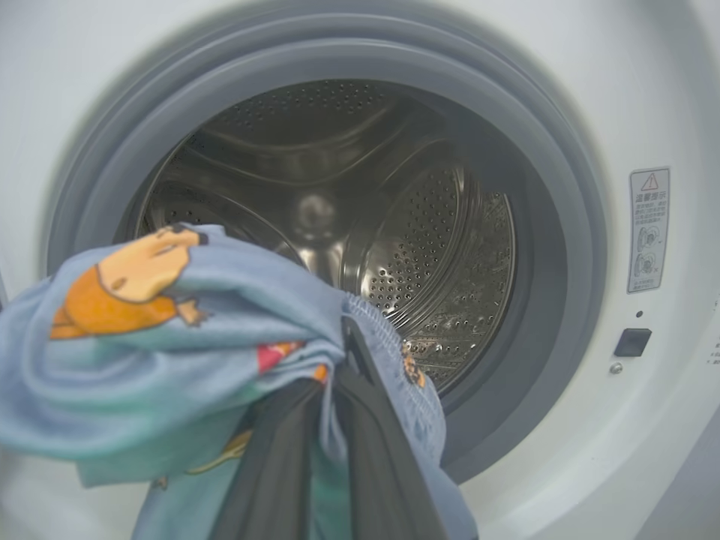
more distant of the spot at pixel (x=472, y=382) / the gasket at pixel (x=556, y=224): the spot at pixel (x=472, y=382)
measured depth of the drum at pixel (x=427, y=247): 0.54 metres
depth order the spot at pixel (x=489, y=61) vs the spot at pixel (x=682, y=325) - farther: the spot at pixel (x=682, y=325)
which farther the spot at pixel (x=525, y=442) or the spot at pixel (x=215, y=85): the spot at pixel (x=525, y=442)
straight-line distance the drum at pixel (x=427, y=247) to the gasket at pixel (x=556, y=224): 0.33 metres
